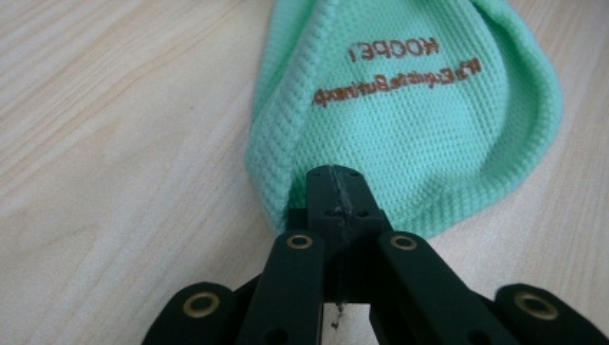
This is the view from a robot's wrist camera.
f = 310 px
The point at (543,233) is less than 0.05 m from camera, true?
no
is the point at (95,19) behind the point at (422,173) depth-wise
yes
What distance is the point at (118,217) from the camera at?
0.104 m
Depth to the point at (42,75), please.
0.116 m
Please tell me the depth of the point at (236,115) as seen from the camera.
0.120 m
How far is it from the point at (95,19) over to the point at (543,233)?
0.199 m
